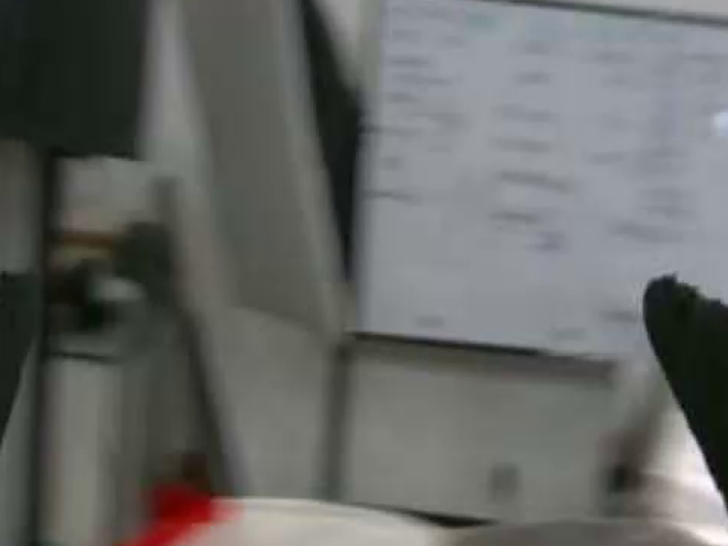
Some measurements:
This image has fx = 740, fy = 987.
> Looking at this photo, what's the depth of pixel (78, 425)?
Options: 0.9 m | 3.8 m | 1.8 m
1.8 m
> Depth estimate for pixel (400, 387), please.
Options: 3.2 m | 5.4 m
3.2 m
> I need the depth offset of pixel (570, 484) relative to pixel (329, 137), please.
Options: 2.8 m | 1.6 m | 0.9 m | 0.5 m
1.6 m
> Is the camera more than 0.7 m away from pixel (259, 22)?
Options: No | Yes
Yes
